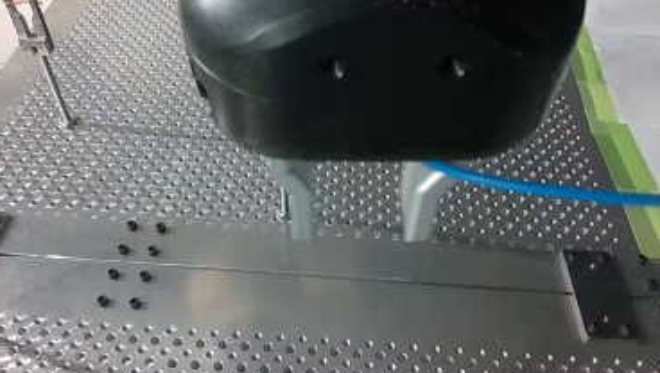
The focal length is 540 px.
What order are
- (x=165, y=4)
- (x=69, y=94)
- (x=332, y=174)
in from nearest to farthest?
1. (x=332, y=174)
2. (x=69, y=94)
3. (x=165, y=4)

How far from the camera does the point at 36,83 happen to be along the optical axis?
0.726m

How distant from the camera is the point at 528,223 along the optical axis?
0.599 meters

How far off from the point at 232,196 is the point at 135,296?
0.152m

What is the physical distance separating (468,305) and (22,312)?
0.416m

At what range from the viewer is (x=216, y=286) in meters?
0.525

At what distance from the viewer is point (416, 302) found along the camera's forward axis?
524 millimetres

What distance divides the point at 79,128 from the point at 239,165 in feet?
0.692

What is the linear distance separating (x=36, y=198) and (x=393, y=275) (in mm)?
393

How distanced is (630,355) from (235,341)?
355mm

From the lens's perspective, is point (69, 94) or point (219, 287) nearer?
point (219, 287)

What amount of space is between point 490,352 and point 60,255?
42.4cm

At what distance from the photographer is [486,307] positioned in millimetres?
523

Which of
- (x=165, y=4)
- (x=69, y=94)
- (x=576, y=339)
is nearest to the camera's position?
(x=576, y=339)

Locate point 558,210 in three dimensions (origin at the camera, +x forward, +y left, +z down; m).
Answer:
(0.613, -0.254, 0.027)

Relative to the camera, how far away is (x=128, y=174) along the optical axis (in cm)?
62.1

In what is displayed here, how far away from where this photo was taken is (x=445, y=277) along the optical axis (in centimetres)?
54.5

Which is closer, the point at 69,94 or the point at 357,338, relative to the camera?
the point at 357,338

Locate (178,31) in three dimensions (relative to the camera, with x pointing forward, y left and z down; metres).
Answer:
(0.827, 0.230, -0.235)

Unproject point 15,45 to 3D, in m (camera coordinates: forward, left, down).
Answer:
(1.812, 1.050, -0.470)

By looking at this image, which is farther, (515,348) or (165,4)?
(165,4)

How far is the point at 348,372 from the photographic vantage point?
0.472 meters

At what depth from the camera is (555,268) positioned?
22.01 inches
